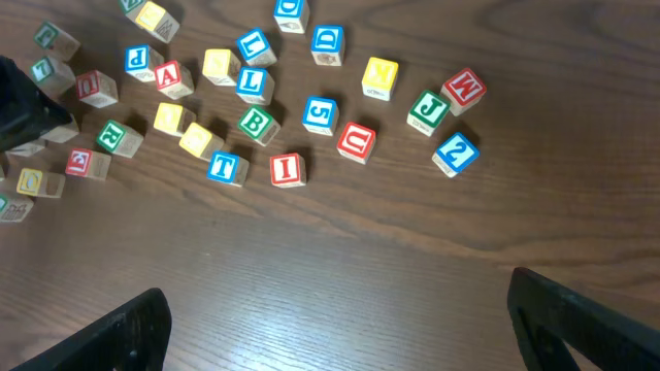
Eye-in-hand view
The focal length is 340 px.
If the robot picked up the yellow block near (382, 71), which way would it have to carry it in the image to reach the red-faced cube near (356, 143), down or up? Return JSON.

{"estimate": "down"}

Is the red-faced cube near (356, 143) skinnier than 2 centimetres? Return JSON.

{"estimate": false}

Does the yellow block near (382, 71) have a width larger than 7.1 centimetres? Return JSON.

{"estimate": false}

